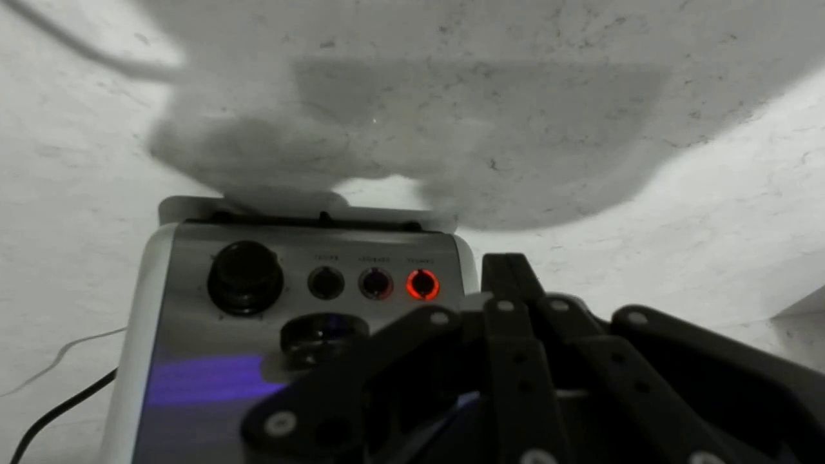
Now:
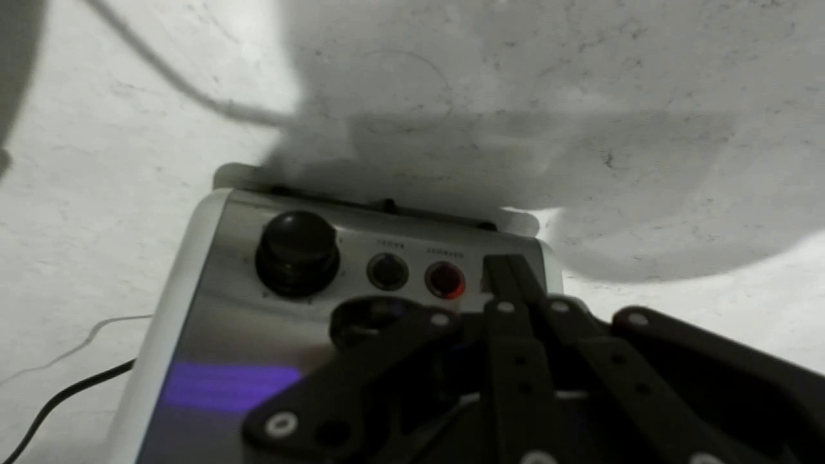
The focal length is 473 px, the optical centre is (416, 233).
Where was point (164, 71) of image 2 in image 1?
[85, 132]
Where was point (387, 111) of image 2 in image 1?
[299, 144]
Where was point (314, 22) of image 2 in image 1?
[217, 83]
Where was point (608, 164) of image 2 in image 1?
[501, 167]
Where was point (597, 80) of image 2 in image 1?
[474, 107]
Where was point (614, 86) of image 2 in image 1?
[490, 109]
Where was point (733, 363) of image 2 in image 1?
on the gripper
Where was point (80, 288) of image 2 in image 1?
[35, 317]
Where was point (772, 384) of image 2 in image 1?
on the gripper
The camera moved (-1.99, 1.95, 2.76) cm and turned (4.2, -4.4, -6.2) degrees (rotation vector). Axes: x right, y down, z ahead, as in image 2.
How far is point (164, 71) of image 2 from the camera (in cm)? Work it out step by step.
In image 1: (85, 132)
Lens distortion: small
Without the rotation = (85, 132) rotated by (-4.2, 4.4, 6.2) degrees = (151, 141)
Disparity in y = 141 - 71 = 70 px
Pixels from centre = 141 - 233 = -92 px
Depth = (focal length * move down - pixels from centre * move ahead) / disparity = (473 * 1.95 - (-92) * 2.76) / 70 = (922.35 - (-253.92)) / 70 = 1176.27 / 70 = 16.8 cm
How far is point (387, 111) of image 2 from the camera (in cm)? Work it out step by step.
In image 1: (299, 144)
Lens distortion: small
Without the rotation = (299, 144) rotated by (-4.2, 4.4, 6.2) degrees = (346, 171)
Disparity in y = 171 - 111 = 60 px
Pixels from centre = 171 - 233 = -62 px
Depth = (focal length * move down - pixels from centre * move ahead) / disparity = (473 * 1.95 - (-62) * 2.76) / 60 = (922.35 - (-171.12)) / 60 = 1093.47 / 60 = 18.2 cm
